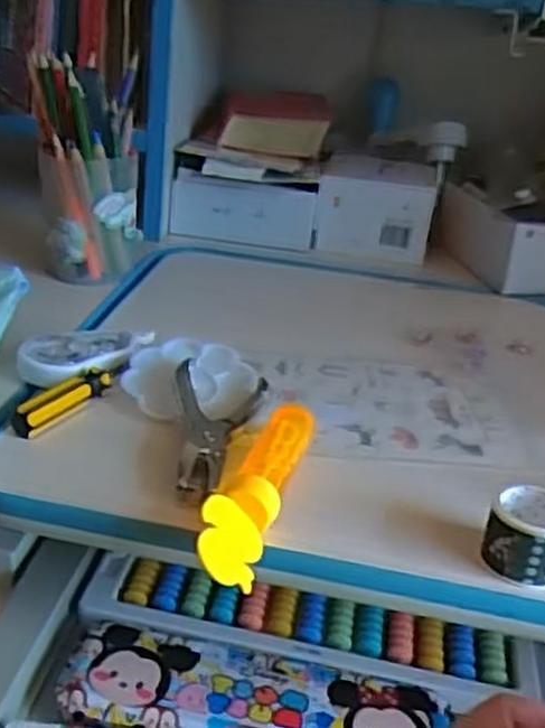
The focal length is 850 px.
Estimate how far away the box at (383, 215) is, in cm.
79.2
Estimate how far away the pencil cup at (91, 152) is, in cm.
64.9
